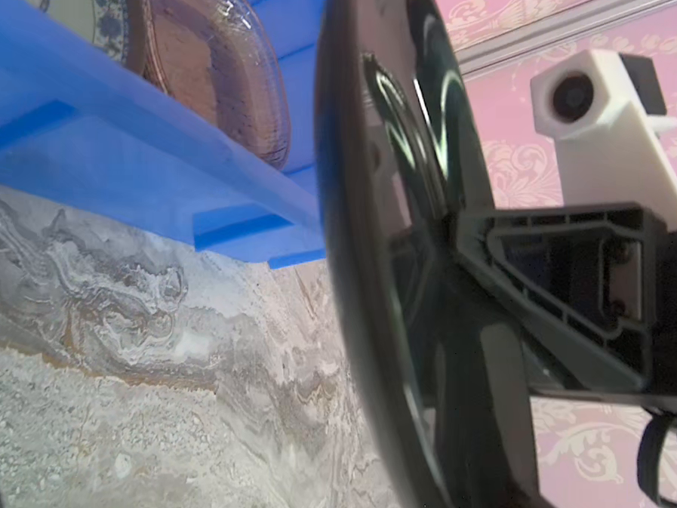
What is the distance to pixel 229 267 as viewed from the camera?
36.0 centimetres

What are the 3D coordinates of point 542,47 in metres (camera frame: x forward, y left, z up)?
(0.801, -0.291, 0.289)

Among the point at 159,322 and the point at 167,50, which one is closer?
the point at 159,322

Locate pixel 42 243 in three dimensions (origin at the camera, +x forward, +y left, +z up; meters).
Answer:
(0.209, 0.134, 0.004)

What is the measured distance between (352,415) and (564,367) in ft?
1.110

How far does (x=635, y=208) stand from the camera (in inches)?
8.26

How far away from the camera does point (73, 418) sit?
8.18 inches

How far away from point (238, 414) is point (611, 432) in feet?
1.925

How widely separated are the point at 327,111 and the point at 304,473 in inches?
14.39

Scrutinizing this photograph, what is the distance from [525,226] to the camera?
20.3 centimetres

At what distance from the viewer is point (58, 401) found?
0.663 ft

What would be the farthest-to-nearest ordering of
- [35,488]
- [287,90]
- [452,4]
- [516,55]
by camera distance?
[516,55]
[452,4]
[287,90]
[35,488]

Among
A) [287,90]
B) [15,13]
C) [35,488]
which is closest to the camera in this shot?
[15,13]

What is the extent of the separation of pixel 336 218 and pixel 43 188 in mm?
179

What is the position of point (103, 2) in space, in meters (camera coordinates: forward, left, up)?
(0.238, 0.121, 0.121)

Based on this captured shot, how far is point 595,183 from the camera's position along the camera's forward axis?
0.834 ft

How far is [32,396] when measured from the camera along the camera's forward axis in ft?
0.625

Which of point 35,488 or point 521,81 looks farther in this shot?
point 521,81

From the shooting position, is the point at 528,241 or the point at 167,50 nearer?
the point at 528,241

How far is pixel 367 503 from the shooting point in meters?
0.509

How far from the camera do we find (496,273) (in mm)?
192

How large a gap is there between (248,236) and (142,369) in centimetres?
8.8

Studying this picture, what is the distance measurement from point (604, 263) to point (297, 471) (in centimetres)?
26.8
